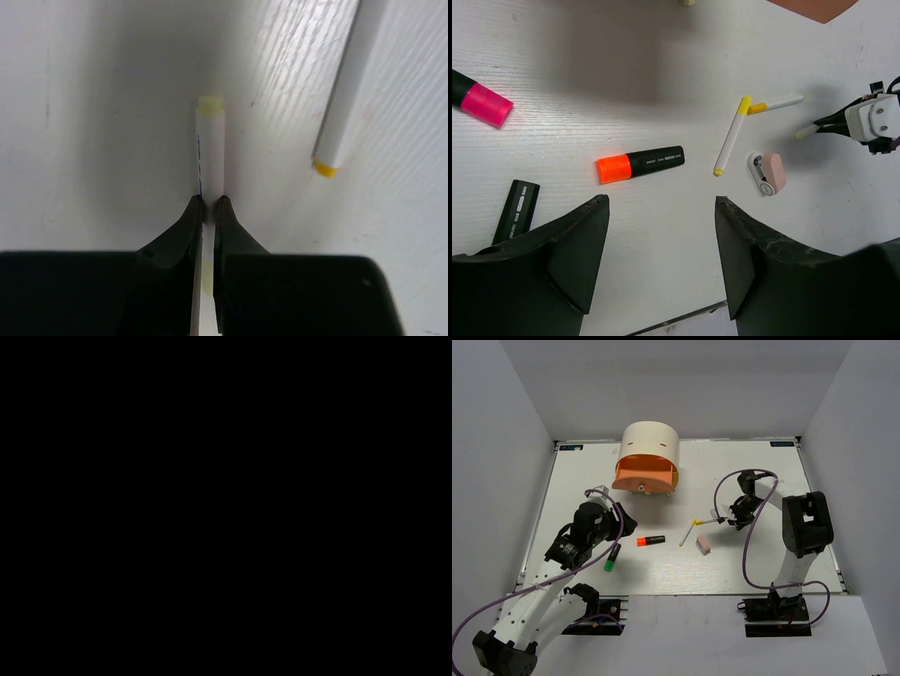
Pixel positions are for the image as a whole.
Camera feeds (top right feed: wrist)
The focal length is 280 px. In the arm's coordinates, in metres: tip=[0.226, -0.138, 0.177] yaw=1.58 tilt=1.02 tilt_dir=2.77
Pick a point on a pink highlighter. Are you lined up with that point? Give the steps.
Pink highlighter: pixel (480, 100)
Spot straight below the gripper: (588, 190)
Offset right in the image ~ -0.096 m
Offset up in the image ~ 0.080 m
Image right, in the arm's axes = (cos(yaw), sin(yaw)) = (cos(1.58), sin(1.58)) = (-0.009, 1.000)
Image up, in the arm's axes = (-sin(yaw), cos(yaw)) = (-1.000, -0.009)
Move = offset right * image right + offset up * image up = -0.096 * (-0.009, 1.000) + 0.080 * (-1.000, -0.009) = (-0.079, -0.097) m
New position = tip + move = (0.226, -0.138) + (-0.079, -0.097) = (0.147, -0.235) m
Distance to move = sqrt((-0.079)**2 + (-0.097)**2) = 0.125 m
Lined up (within 0.02 m)? 0.125 >= 0.02, so no
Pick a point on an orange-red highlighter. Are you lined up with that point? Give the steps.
Orange-red highlighter: pixel (640, 162)
Spot straight below the gripper: (588, 190)
Offset right in the image ~ 0.053 m
Offset up in the image ~ 0.030 m
Image right, in the arm's axes = (cos(yaw), sin(yaw)) = (cos(1.58), sin(1.58)) = (-0.009, 1.000)
Image up, in the arm's axes = (-sin(yaw), cos(yaw)) = (-1.000, -0.009)
Move = offset right * image right + offset up * image up = 0.053 * (-0.009, 1.000) + 0.030 * (-1.000, -0.009) = (-0.030, 0.053) m
New position = tip + move = (0.226, -0.138) + (-0.030, 0.053) = (0.196, -0.085) m
Distance to move = sqrt((-0.030)**2 + 0.053**2) = 0.061 m
Lined up (within 0.02 m)? 0.061 >= 0.02, so no
